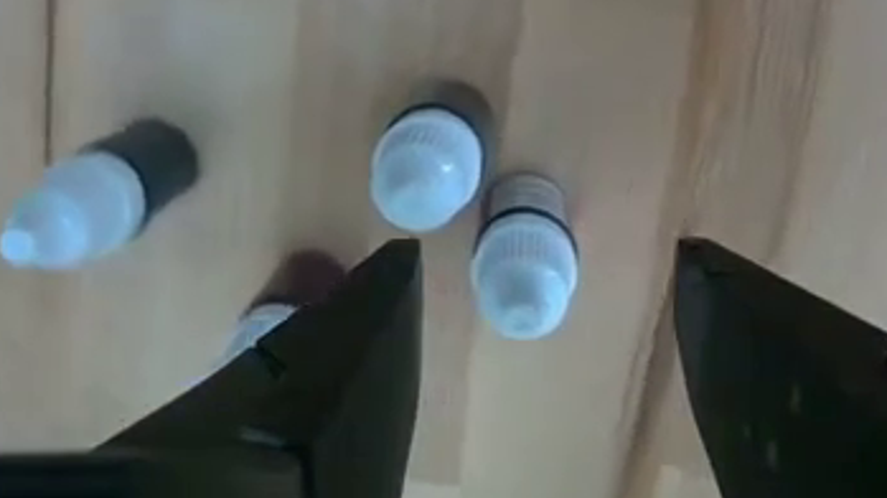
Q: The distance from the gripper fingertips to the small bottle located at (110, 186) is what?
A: Roughly 8.2 cm.
